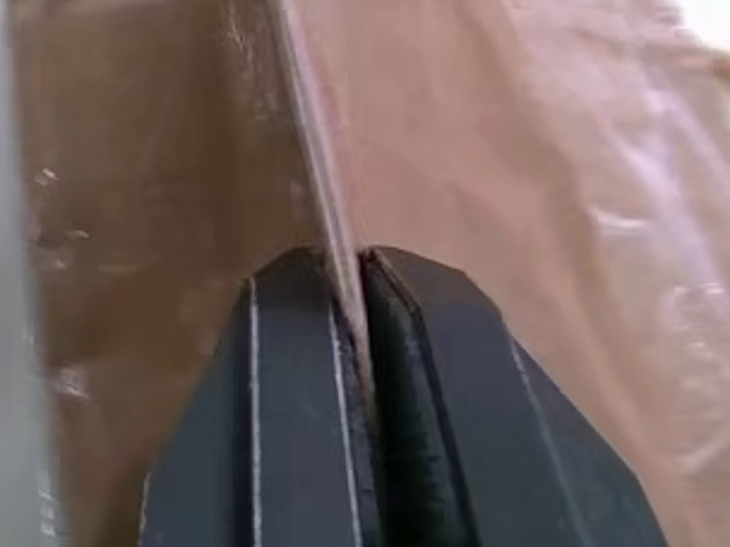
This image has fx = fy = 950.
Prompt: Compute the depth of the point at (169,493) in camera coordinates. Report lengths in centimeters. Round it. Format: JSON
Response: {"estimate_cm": 6}

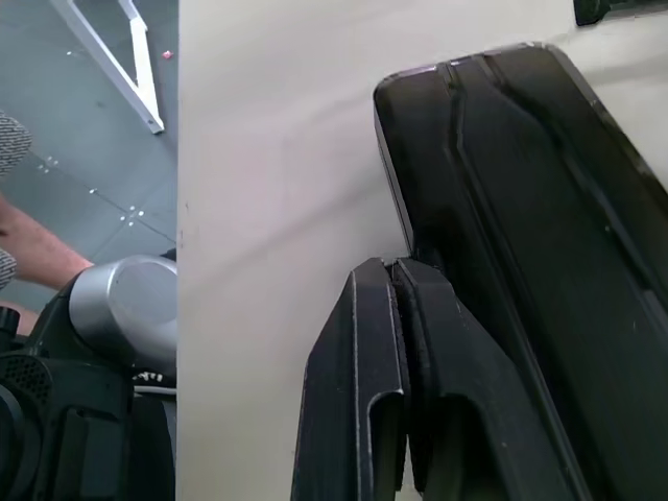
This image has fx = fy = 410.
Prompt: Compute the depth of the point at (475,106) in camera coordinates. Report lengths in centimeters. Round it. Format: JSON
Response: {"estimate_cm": 12}

